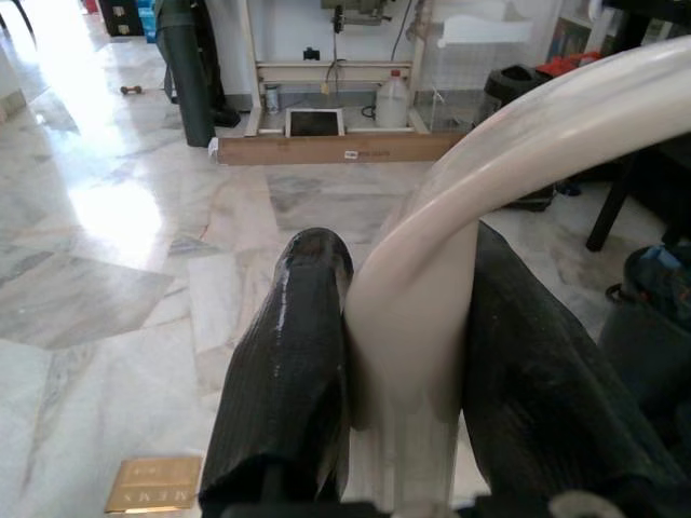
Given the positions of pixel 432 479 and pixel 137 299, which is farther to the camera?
pixel 137 299

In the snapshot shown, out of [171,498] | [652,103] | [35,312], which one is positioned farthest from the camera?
[35,312]

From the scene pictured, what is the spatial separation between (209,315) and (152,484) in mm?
402

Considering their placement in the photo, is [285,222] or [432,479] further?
[285,222]

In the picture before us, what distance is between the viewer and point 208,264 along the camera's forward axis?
1221 mm

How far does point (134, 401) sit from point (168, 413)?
0.08m

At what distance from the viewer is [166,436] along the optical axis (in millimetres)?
826

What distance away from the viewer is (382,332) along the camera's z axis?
0.07 meters

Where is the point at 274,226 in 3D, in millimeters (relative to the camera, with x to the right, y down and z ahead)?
(-222, -79, 1371)

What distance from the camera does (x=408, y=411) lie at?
73 millimetres

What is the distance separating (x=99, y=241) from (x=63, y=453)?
67.6 cm

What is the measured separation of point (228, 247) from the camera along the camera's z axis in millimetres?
1284

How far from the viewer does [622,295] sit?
877 mm

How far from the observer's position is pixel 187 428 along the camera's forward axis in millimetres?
838

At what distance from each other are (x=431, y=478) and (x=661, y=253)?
1014 millimetres

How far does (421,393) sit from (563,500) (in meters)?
0.04

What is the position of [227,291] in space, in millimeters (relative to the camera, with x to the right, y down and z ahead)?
(-307, 105, 1135)

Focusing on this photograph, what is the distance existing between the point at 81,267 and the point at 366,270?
135.9cm

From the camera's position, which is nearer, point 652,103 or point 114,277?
point 652,103

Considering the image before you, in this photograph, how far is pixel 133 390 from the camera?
0.90 metres

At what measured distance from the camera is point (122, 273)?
1.18 metres

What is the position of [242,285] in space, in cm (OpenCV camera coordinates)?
(-27.3, 9.0, 115.5)

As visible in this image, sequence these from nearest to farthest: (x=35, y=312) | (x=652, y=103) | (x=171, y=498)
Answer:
(x=652, y=103) → (x=171, y=498) → (x=35, y=312)
